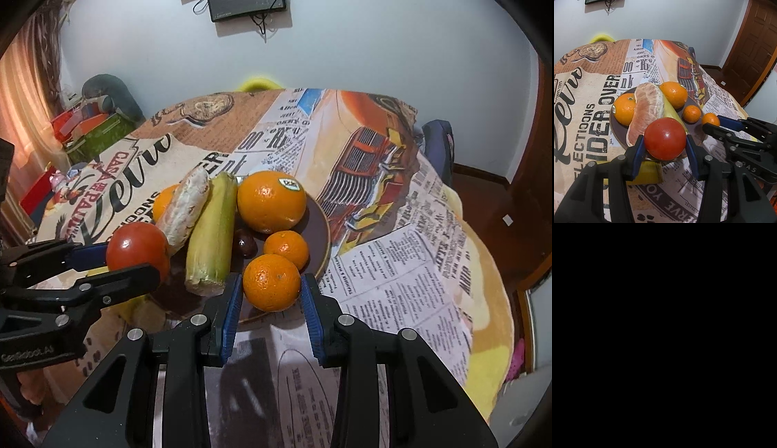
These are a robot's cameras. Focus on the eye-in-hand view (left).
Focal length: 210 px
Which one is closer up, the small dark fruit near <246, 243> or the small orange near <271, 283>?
small orange
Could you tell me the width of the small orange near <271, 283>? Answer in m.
0.032
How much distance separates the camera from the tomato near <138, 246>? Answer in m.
0.115
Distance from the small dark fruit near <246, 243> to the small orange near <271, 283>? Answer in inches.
3.5
